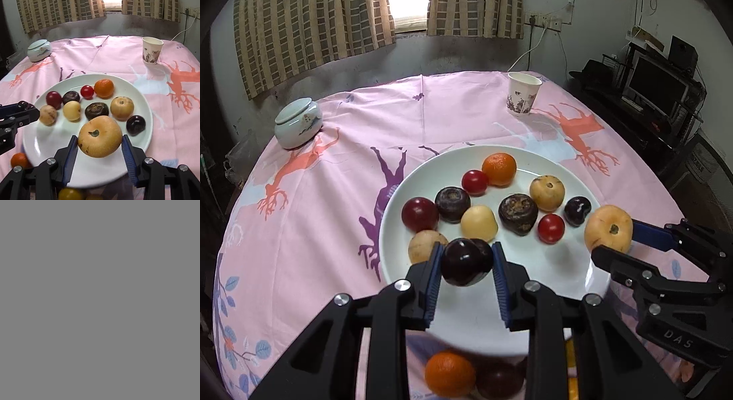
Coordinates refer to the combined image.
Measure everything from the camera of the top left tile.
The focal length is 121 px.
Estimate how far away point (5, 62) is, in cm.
119.0
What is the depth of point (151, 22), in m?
0.767
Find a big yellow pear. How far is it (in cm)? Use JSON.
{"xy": [100, 136], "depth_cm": 11.1}
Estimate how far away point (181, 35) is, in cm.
72.4
